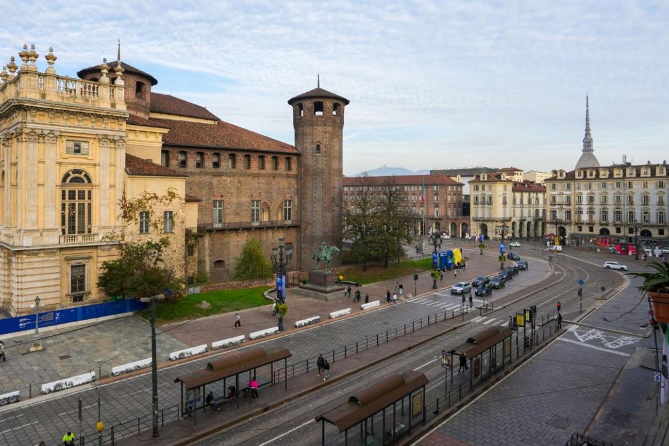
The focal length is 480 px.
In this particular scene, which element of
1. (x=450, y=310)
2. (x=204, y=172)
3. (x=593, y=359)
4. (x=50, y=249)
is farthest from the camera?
(x=204, y=172)

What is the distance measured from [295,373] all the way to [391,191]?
3720 cm

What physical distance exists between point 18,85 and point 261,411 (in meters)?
27.4

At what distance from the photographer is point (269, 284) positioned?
152 ft

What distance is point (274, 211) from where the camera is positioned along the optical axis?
5332 cm

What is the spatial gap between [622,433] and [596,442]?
8.31 ft

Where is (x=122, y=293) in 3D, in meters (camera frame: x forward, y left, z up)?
(33.80, 14.69, -4.79)

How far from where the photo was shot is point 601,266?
64831 mm

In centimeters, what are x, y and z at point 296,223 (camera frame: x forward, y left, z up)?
(5477, 432, 5)

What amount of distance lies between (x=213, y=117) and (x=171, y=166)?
37.4 feet

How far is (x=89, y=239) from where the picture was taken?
34.7 m

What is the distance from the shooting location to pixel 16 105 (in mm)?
31628

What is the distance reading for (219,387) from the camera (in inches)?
906

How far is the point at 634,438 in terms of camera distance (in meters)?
18.1

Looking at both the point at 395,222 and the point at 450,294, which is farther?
the point at 395,222

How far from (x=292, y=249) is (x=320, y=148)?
11.8 m

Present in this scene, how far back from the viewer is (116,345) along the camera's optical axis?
2882cm

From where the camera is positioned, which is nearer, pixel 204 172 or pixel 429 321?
pixel 429 321

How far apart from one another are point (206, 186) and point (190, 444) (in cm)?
3286

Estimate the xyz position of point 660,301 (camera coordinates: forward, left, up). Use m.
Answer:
(10.44, -6.94, -1.65)

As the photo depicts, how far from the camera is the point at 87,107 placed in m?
33.8

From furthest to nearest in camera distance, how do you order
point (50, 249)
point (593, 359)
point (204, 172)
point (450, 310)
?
point (204, 172)
point (450, 310)
point (50, 249)
point (593, 359)

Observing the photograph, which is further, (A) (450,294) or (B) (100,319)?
(A) (450,294)
